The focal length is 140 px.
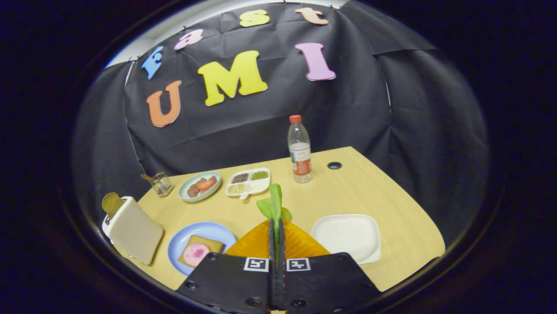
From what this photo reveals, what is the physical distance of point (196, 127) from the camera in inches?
27.45

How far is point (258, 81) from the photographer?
2.062 feet

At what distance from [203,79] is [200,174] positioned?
23.89 inches

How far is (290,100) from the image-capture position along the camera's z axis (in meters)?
0.673

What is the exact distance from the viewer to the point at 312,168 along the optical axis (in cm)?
52.2

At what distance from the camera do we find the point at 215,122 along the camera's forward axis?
27.51 inches

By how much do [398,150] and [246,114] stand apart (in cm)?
93.8

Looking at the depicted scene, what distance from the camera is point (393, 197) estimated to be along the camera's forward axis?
0.265 metres

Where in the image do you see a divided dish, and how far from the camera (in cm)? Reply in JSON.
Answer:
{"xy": [248, 182], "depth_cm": 48.1}

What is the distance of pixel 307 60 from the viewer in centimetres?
56.4

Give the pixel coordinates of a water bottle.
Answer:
(299, 150)

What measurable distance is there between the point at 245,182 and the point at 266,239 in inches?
15.88

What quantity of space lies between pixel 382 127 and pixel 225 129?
3.092 ft

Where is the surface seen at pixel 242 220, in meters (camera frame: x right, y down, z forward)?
(-0.097, 0.190, 0.326)

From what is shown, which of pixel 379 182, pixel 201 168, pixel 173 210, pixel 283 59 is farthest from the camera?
pixel 201 168

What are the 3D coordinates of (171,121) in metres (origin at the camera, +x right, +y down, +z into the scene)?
(-0.676, -0.258, 0.661)

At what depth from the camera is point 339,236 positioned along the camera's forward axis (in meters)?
0.216

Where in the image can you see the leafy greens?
(273,205)

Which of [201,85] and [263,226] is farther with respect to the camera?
[201,85]

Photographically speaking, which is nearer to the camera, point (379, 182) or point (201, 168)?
point (379, 182)

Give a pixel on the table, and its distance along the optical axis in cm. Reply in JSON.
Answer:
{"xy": [392, 191], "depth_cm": 28.5}

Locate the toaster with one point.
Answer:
[132, 233]

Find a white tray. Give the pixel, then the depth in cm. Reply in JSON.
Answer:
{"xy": [348, 235], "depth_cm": 21.0}
